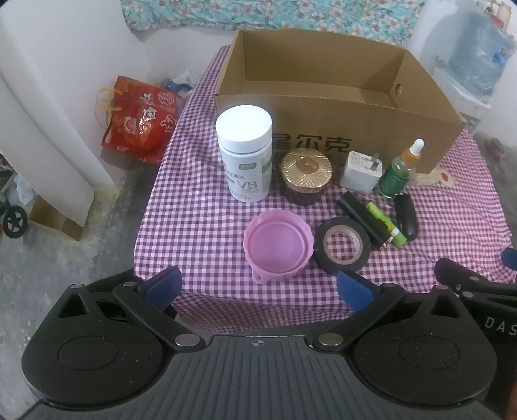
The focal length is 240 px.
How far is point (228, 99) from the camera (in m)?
0.20
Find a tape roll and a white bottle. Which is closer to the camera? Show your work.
Tape roll: pixel (342, 225), depth ≈ 25.7 cm
White bottle: pixel (243, 129), depth ≈ 18.6 cm
Compare the depths: 18.6 < 25.7
Closer to the camera: white bottle
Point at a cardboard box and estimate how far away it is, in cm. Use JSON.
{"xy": [334, 94], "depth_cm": 37.1}
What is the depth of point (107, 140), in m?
0.64
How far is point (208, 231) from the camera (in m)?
0.26
